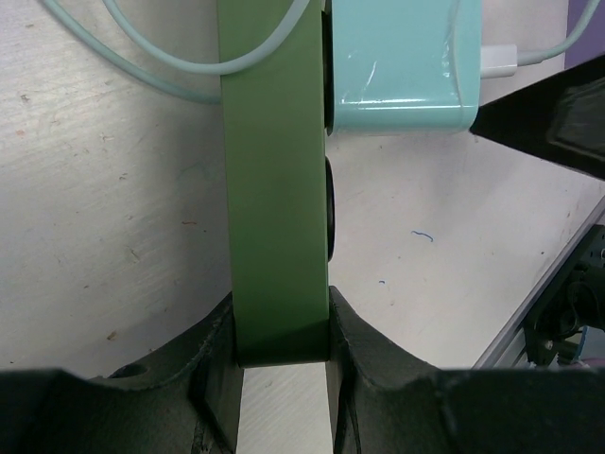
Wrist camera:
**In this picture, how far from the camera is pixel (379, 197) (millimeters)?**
205 mm

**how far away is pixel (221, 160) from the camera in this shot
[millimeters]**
147 mm

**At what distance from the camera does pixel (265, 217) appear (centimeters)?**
10.2 cm

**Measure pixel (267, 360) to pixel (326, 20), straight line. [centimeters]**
9.8 cm

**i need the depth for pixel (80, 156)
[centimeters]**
11.8 cm

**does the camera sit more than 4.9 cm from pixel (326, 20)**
yep

